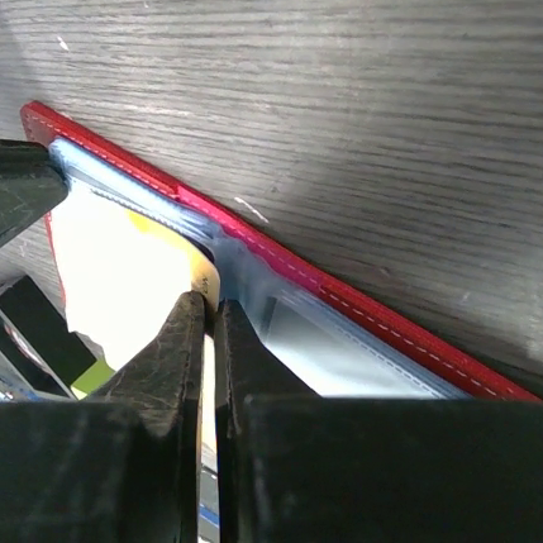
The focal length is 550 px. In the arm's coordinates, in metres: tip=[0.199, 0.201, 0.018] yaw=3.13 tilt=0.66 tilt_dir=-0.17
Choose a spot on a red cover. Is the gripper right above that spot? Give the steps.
Red cover: pixel (47, 124)
Where the gripper would land: (232, 283)
Error right in the picture ≈ -0.063 m
Error up in the picture ≈ 0.030 m
Picture right, in the arm's axes = (cos(yaw), sin(yaw)) = (cos(3.13), sin(3.13)) = (-1.000, 0.012)
Picture up, in the arm's axes = (-sin(yaw), cos(yaw)) = (-0.012, -1.000)
Move = error right * picture right + error up * picture up = -0.063 * (-1.000, 0.012) + 0.030 * (-0.012, -1.000) = (0.063, -0.031) m
New position = tip + move = (0.199, 0.201) + (0.063, -0.031) = (0.262, 0.170) m
Length of the move = sqrt(0.063^2 + (-0.031)^2) = 0.070 m
Lined up (within 0.02 m)? 0.070 >= 0.02, so no
